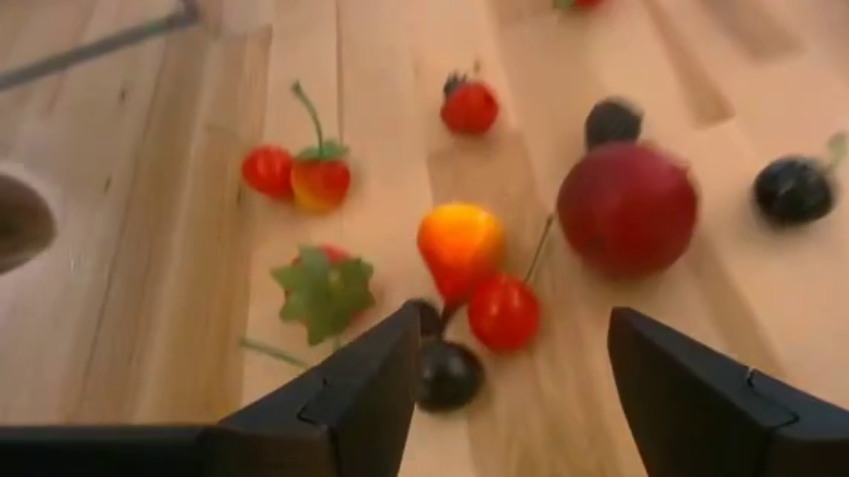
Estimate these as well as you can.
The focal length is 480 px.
**Question:** State the distance between the gripper fingertips and the cherry.
**Answer:** about 5.4 cm

